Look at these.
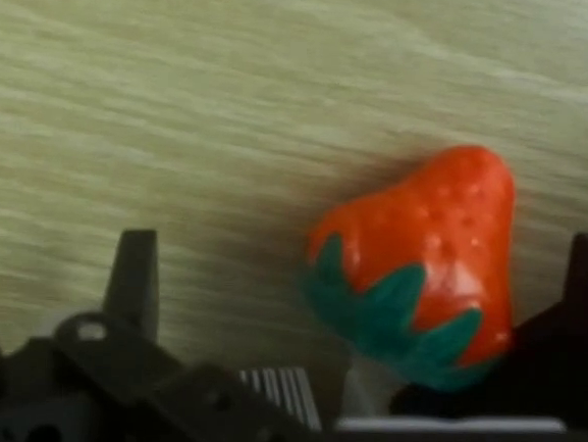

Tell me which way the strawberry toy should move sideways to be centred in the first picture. left
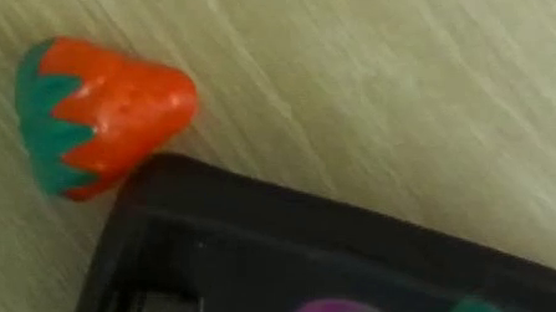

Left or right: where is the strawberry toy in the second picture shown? left
